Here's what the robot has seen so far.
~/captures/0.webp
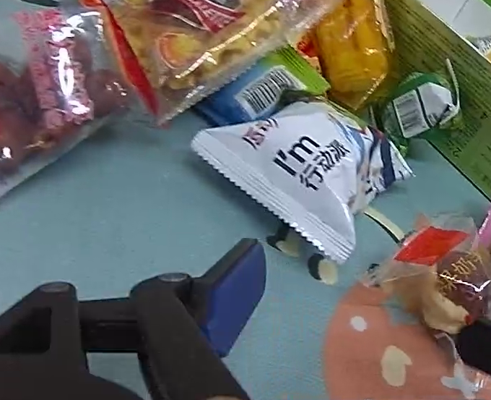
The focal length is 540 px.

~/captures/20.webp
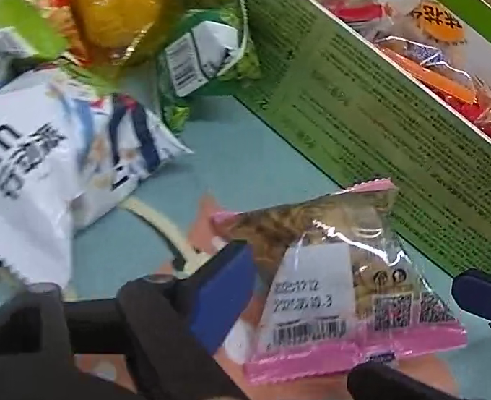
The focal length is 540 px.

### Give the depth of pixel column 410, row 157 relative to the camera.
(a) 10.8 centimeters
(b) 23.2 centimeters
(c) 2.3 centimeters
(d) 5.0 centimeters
b

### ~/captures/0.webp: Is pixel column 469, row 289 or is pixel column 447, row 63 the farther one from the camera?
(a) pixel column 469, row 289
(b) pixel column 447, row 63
b

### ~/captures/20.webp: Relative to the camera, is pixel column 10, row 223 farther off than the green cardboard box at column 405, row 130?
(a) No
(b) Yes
a

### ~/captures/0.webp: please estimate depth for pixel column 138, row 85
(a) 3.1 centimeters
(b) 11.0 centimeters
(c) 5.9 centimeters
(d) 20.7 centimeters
d

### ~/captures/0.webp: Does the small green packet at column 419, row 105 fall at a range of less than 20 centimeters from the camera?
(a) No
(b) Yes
a

